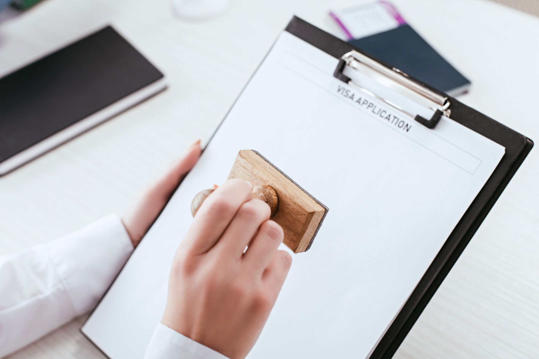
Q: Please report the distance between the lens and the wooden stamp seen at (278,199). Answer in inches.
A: 16.8 inches.
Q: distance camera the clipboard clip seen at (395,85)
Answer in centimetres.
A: 47.4 centimetres.
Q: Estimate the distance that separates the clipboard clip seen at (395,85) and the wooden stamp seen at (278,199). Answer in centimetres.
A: 14.1 centimetres.
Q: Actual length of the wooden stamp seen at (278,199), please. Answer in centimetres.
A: 7.8 centimetres.
